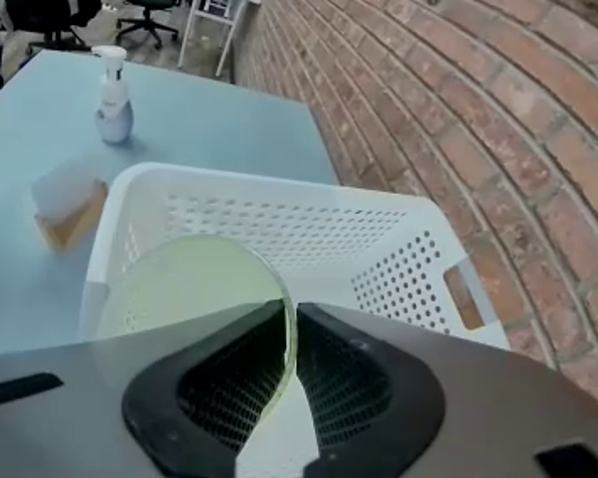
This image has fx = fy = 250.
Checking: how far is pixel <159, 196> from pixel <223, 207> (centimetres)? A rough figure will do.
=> about 5 cm
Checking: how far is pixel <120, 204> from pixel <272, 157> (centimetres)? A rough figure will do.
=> about 42 cm
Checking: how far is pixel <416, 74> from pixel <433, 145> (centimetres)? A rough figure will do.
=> about 14 cm
